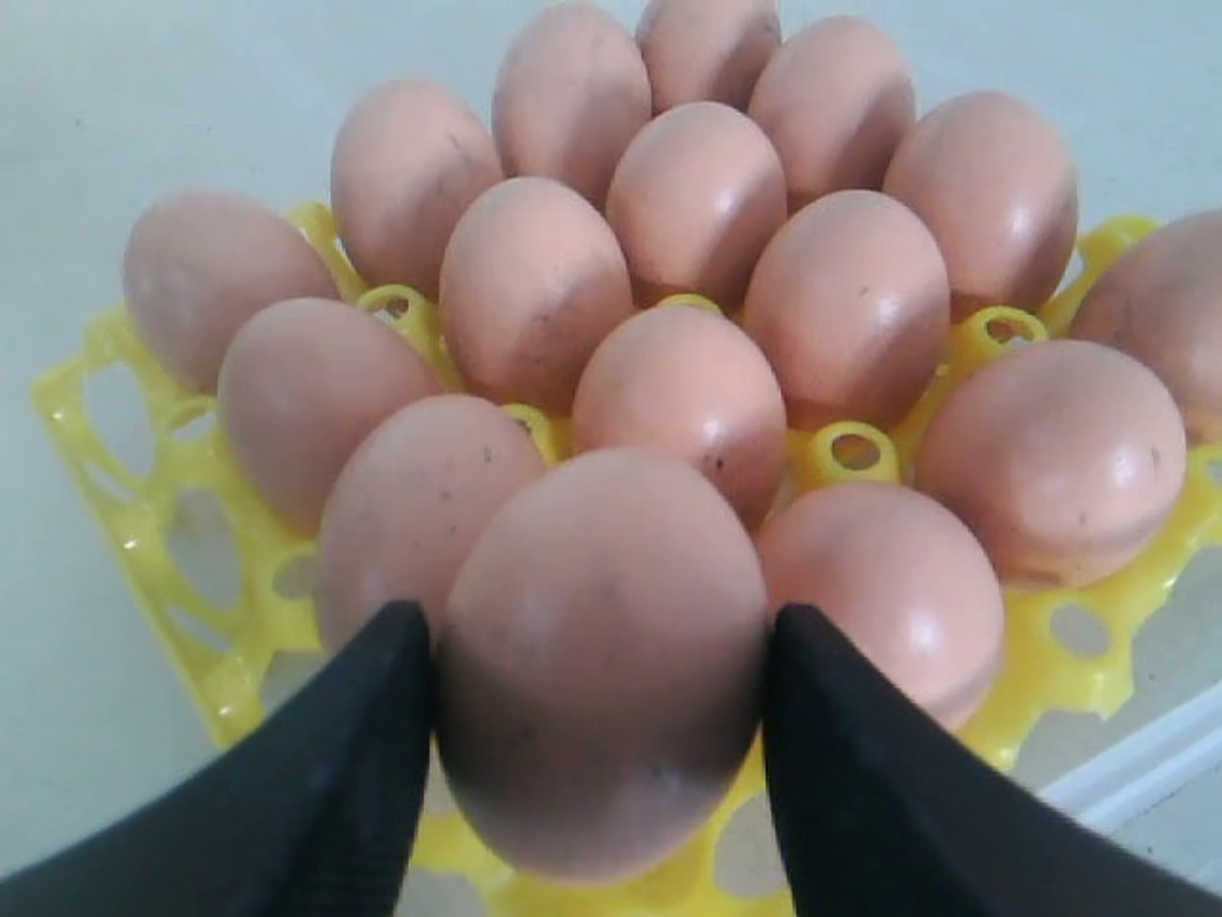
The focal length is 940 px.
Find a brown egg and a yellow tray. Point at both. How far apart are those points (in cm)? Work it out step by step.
Brown egg: pixel (210, 258), depth ≈ 19.5 cm
Yellow tray: pixel (222, 644), depth ≈ 18.5 cm
Offset across the image ≈ 7.7 cm
Depth offset = 19.5 - 18.5 = 1.0 cm
Total distance = sqrt(offset across the image^2 + depth offset^2) = sqrt(7.7^2 + 1.0^2) = 7.8 cm
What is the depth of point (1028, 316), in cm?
20.2
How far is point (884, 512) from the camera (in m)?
0.143
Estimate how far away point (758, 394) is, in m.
0.159
